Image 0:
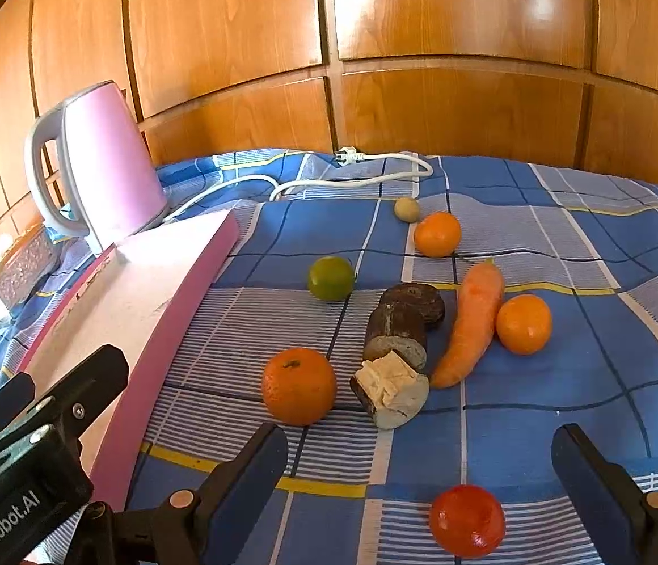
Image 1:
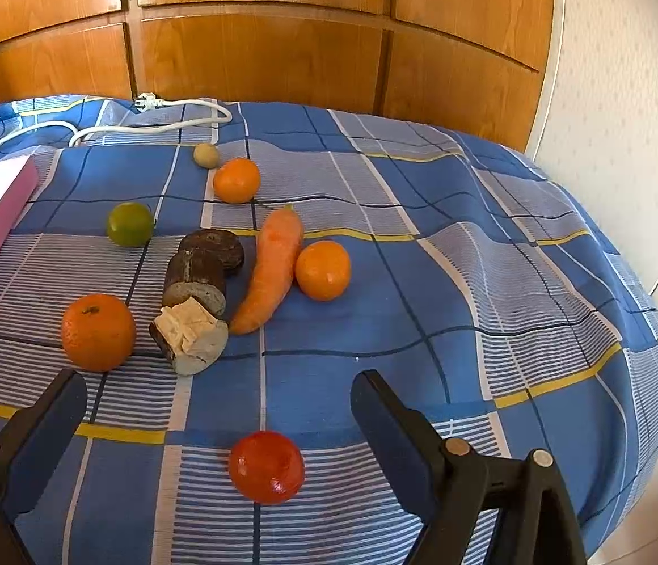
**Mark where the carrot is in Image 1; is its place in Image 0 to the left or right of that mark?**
right

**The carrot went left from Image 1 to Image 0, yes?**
no

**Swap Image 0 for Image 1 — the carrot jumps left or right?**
left

